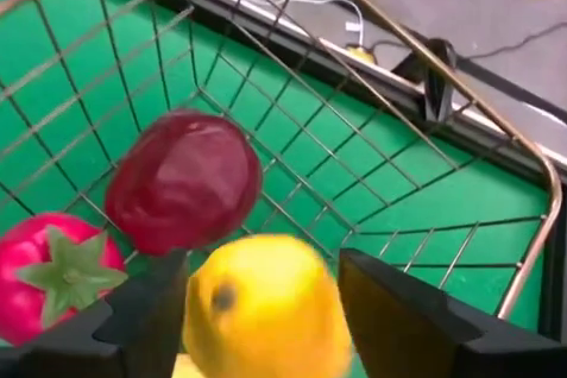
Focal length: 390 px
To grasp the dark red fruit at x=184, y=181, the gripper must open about eight centimetres.
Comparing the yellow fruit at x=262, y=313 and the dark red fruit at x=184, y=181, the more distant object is the dark red fruit.
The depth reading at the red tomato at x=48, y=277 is seventeen centimetres.
